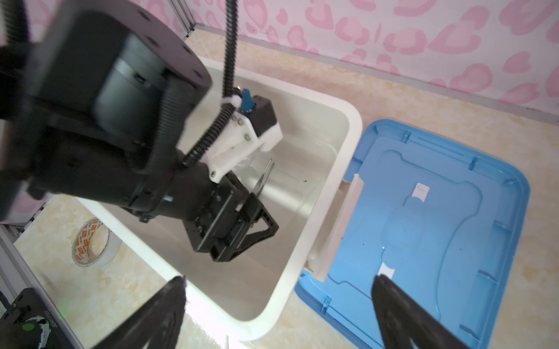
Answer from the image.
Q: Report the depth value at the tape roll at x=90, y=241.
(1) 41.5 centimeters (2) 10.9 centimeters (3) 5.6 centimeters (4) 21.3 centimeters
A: 1
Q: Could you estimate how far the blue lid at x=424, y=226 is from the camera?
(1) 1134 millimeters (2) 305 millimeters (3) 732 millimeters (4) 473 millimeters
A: 2
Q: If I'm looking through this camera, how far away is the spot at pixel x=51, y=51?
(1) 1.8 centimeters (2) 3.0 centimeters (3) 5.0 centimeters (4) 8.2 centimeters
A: 4
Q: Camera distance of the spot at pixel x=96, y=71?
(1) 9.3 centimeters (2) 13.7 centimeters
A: 1
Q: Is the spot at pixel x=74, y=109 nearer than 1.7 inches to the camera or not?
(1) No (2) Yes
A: 1
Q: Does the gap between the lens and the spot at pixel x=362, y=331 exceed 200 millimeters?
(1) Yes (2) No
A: 1
